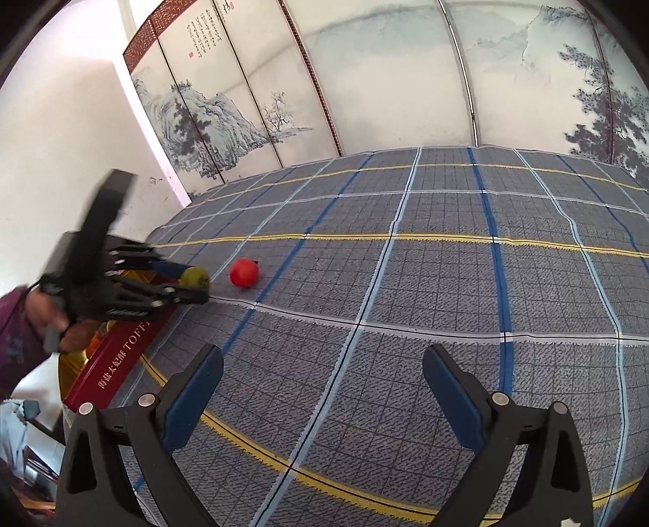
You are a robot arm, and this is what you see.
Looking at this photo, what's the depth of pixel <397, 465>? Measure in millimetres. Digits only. 97
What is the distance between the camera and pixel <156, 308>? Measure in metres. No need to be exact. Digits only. 0.17
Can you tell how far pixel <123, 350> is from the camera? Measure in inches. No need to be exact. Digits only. 8
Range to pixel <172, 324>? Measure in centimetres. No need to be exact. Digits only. 25
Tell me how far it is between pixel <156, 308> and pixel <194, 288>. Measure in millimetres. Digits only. 54
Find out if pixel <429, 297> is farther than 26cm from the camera Nope
